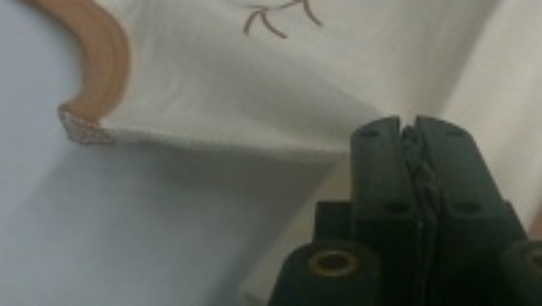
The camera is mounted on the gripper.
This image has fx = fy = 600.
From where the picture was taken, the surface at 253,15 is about 7.5 in away.
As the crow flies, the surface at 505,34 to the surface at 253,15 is 3.5 in.
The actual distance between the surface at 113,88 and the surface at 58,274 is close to 2.2 in.
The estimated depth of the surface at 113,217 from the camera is 6.6 in.
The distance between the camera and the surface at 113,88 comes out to 7.2 in.
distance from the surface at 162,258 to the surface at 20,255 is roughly 1.5 in
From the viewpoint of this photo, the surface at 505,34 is 5.0 in away.
